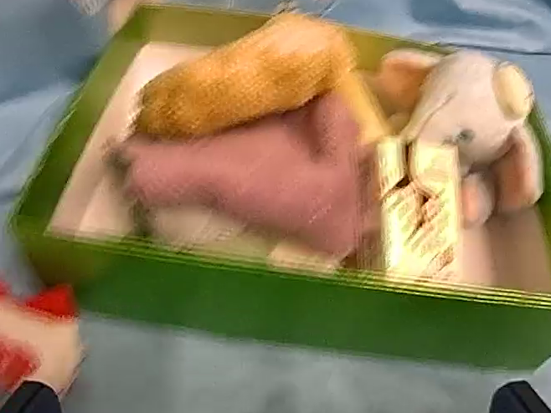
Query: Does the white plush seen at (481, 120) fall inside the left half of the frame?
Result: No.
Query: If this photo were rotated 90 degrees clockwise, would the white plush seen at (481, 120) end up below or above the tan plush seen at (247, 83)?
Result: Below.
